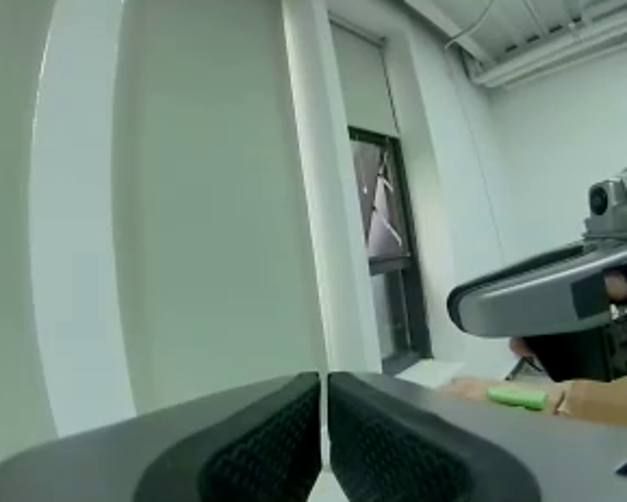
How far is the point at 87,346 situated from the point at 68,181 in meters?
0.412

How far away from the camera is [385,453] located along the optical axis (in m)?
0.079

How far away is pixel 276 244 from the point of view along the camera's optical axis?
1.238m

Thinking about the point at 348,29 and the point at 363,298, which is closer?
the point at 363,298

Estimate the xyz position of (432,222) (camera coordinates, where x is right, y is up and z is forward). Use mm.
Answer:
(690, 157, 1817)

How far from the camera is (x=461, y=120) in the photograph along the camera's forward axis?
2083mm

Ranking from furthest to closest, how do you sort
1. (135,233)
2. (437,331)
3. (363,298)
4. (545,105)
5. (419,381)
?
(545,105) > (437,331) > (419,381) > (363,298) > (135,233)

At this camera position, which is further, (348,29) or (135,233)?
(348,29)

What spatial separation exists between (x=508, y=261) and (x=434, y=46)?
1724 mm

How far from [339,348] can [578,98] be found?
2.806 metres

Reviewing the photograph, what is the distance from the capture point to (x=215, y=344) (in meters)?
1.054

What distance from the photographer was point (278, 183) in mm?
1267

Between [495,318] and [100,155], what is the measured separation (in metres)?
0.936

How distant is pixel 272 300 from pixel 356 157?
104.8 cm

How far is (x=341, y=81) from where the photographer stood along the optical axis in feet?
5.230

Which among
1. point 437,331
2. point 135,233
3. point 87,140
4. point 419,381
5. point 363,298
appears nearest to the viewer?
point 87,140

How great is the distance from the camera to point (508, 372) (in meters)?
2.035

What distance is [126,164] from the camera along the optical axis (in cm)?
90.4

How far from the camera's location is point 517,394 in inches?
38.14

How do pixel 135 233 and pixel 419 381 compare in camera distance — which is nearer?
pixel 135 233

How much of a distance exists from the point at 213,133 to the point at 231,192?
0.731 feet

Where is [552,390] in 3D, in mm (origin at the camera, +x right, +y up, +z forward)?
(798, -488, 930)

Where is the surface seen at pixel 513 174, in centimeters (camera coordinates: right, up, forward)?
(178.6, 65.3, 259.3)
